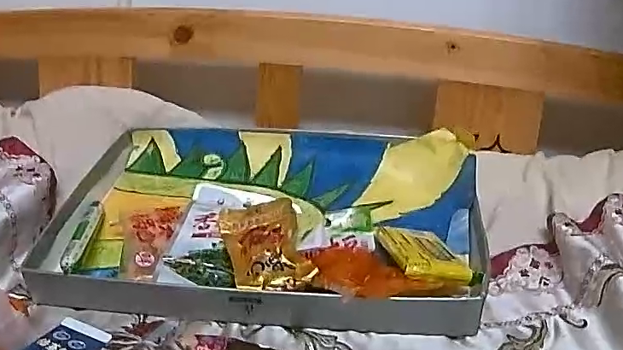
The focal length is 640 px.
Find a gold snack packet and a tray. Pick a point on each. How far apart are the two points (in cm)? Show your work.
Gold snack packet: at (259, 237), depth ≈ 49.8 cm
Tray: at (68, 291), depth ≈ 47.4 cm
Difference across the image ≈ 15.2 cm
Depth difference = 49.8 − 47.4 = 2.4 cm
Total distance = √(difference across the image² + depth difference²) = √(15.2² + 2.4²) = 15.4 cm
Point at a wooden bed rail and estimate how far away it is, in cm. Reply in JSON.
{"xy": [495, 83], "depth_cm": 62.6}
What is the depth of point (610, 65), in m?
0.60
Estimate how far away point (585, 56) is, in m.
0.60
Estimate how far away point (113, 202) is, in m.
0.60
